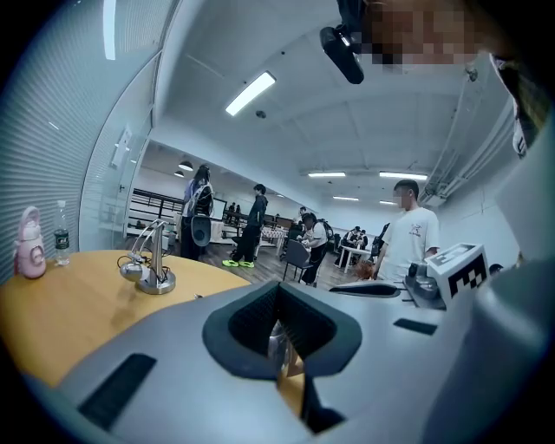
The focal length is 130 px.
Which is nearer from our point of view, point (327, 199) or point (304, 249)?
point (304, 249)

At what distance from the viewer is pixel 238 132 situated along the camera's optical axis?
343.9 cm

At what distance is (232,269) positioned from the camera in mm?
2293

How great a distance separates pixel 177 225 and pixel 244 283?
2294 mm

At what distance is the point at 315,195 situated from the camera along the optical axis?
582.4cm

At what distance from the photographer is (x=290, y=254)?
87.01 inches

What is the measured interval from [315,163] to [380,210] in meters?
3.611

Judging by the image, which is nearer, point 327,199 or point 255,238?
point 255,238

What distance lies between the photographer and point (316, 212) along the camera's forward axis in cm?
590.1

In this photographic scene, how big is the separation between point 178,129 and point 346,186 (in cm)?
652.4

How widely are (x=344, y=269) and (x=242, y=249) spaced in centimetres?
325.5

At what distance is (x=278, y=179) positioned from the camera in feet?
16.709

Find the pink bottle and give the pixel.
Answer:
[30,246]

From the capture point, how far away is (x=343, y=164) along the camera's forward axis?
4.360 meters

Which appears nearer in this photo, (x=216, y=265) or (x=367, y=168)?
(x=216, y=265)

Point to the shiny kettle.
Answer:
(278, 342)

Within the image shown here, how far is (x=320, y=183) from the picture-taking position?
5.666 meters

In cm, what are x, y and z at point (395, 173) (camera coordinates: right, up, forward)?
(301.6, 116.5, 256.8)

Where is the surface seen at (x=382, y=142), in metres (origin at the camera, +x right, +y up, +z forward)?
(2.887, 2.112, 2.709)

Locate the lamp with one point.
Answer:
(153,270)
